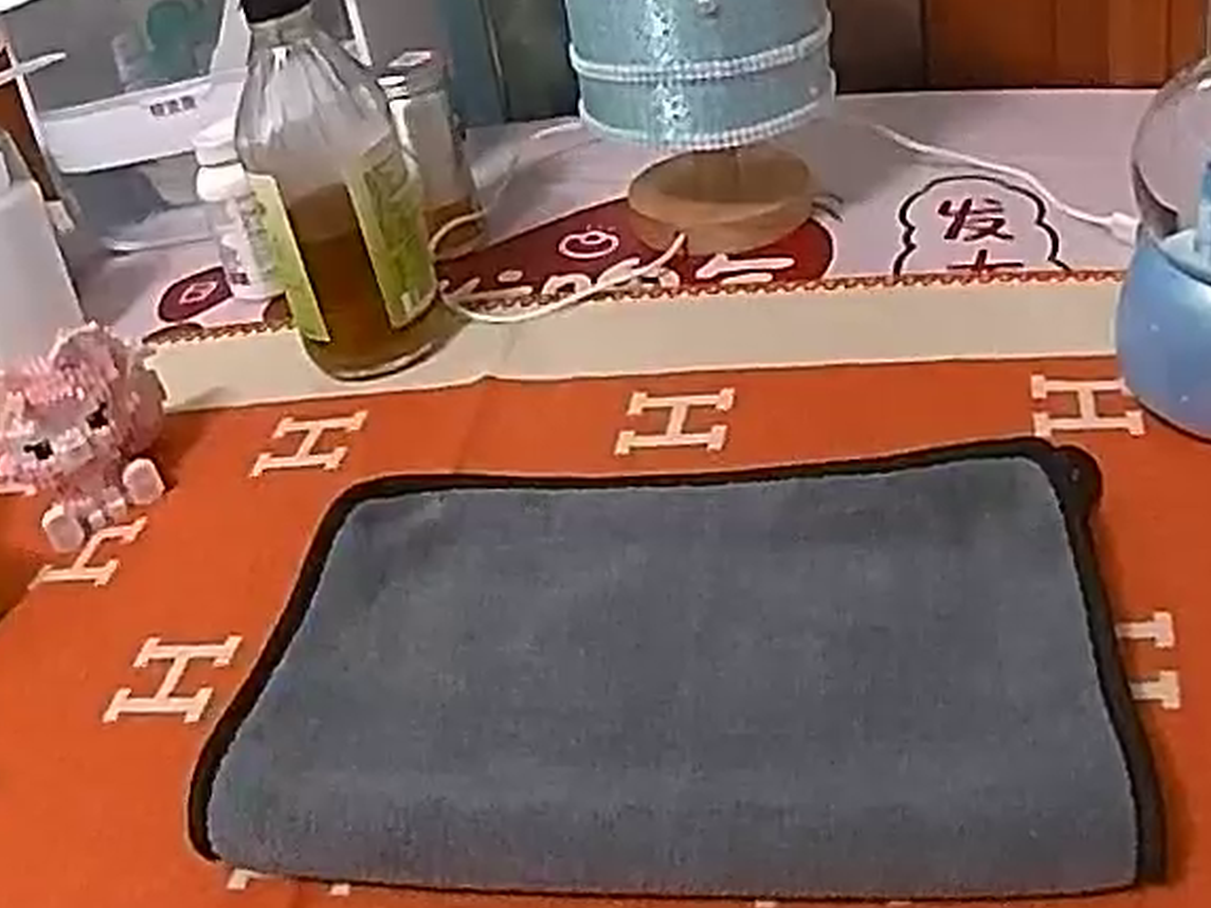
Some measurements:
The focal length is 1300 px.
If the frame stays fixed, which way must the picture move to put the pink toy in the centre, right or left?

right

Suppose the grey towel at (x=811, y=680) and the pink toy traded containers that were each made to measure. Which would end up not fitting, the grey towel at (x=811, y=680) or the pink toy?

the grey towel

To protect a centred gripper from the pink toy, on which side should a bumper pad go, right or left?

left

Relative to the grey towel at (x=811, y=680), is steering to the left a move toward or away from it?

away from

